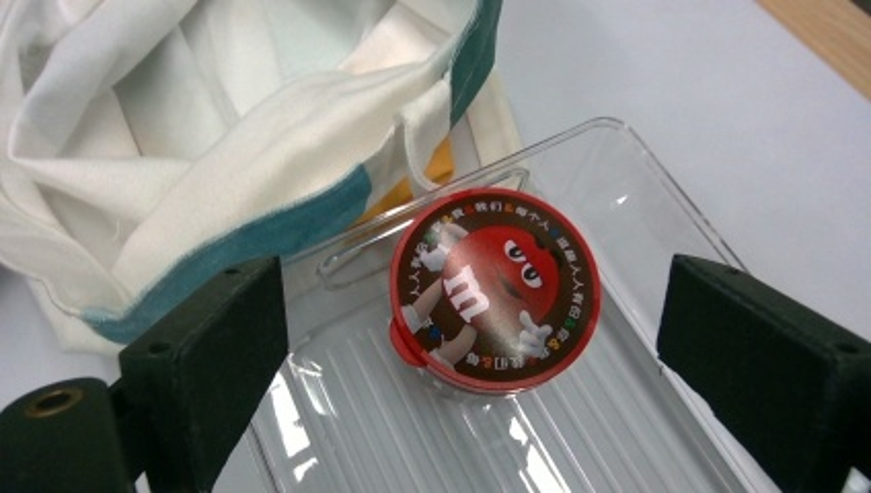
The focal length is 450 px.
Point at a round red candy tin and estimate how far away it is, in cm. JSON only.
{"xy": [494, 276], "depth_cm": 13.3}
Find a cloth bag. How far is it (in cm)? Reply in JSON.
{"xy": [216, 122], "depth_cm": 23.6}
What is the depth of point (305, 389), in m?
0.194
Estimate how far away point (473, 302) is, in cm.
13.0
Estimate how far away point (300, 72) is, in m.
0.259
